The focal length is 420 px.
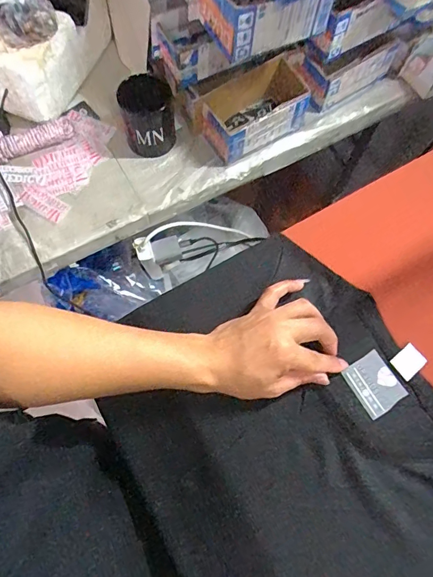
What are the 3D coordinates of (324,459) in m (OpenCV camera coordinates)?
(0.107, 0.169, 0.415)

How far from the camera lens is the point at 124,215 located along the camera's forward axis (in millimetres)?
659

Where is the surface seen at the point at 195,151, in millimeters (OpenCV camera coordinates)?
(-35, -230, 702)

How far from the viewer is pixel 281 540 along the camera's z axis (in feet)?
1.319

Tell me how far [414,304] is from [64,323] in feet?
1.222

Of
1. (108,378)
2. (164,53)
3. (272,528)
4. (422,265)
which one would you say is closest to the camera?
(108,378)

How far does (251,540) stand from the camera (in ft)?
1.323

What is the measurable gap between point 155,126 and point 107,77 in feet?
0.821

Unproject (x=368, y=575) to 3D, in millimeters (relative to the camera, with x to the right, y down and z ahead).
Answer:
(139, 263, 384)

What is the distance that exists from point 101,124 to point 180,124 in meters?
0.134

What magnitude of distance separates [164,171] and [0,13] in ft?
1.047

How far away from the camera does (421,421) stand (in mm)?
419

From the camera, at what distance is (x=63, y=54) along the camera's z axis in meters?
0.661

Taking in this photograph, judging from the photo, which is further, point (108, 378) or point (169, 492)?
point (169, 492)

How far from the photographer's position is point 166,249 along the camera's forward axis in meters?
0.750

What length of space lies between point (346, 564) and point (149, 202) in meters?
0.532

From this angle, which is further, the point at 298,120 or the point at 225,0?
the point at 298,120

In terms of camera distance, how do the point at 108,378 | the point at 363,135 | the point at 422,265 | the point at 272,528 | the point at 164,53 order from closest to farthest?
the point at 108,378
the point at 272,528
the point at 422,265
the point at 164,53
the point at 363,135

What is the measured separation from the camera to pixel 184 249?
2.573ft

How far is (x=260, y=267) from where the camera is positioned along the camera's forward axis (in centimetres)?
48.3

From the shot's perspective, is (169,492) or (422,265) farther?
(422,265)

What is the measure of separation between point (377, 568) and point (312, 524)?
0.066m

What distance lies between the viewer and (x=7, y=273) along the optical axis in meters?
0.629
